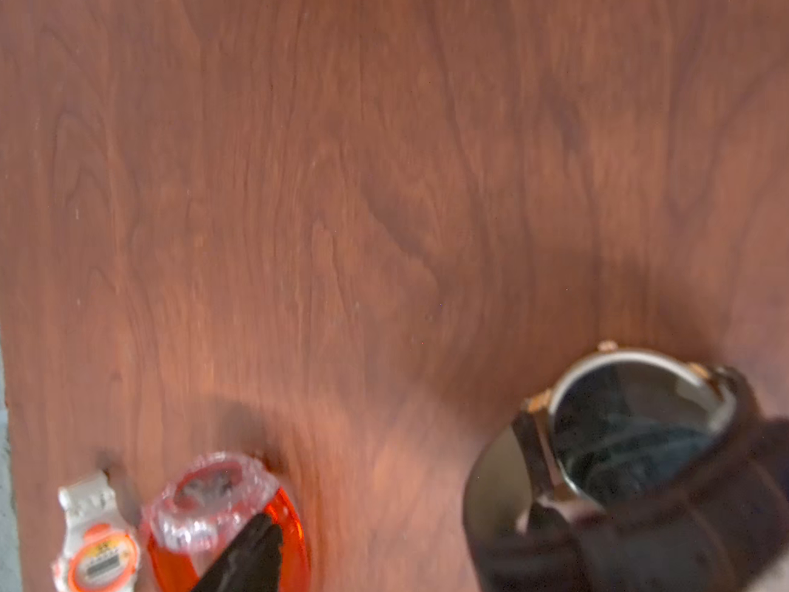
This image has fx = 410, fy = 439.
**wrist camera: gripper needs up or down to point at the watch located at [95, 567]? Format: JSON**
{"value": "down"}

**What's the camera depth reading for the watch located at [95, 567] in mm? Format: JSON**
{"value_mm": 189}

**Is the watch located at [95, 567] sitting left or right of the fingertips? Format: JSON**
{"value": "left"}

